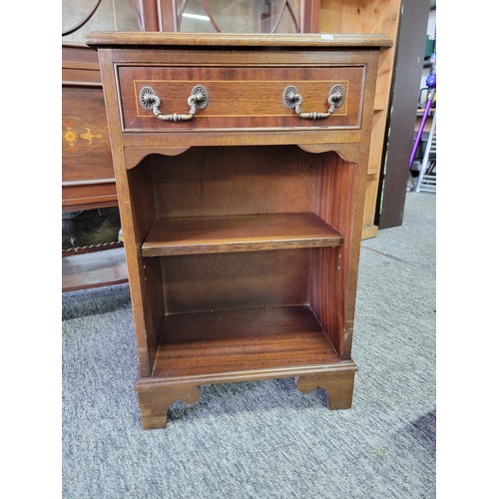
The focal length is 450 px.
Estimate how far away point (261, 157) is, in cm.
101.3
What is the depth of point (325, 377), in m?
0.907
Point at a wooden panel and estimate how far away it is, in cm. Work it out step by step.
Location: (238, 40)
Edges: (85, 37), (390, 40)
Size in pixels = sqrt((390 - 85)**2 + (40 - 37)**2) = 305 px
Actual size ~ 48.5 cm
Depth = focal length * actual size / size in pixels = 450 * 48.5 / 305 = 71.6 cm
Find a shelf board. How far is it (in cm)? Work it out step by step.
Location: (238, 235)
Edges: (146, 239), (335, 231)
Size in pixels = sqrt((335 - 146)**2 + (239 - 231)**2) = 189 px
Actual size ~ 37.5 cm
Depth = focal length * actual size / size in pixels = 450 * 37.5 / 189 = 89.3 cm
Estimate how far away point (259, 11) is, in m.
1.096
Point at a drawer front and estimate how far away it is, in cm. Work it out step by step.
Location: (240, 96)
Edges: (120, 98), (361, 96)
Size in pixels = sqrt((361 - 120)**2 + (98 - 96)**2) = 241 px
Actual size ~ 40.5 cm
Depth = focal length * actual size / size in pixels = 450 * 40.5 / 241 = 75.6 cm
